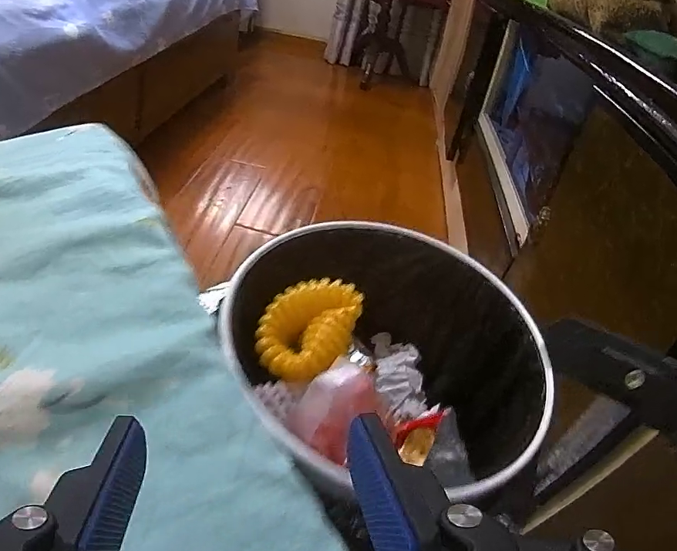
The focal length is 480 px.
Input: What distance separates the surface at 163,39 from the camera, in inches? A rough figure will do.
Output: Around 41 inches.
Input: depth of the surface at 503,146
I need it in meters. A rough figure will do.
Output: 0.98 meters from the camera.
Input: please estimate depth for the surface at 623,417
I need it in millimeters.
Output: Approximately 438 millimeters.
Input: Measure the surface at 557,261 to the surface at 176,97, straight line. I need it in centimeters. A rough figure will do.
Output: About 118 centimeters apart.
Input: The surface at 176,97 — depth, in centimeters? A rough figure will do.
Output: 132 centimeters, roughly.
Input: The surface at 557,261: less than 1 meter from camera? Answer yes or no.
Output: Yes.
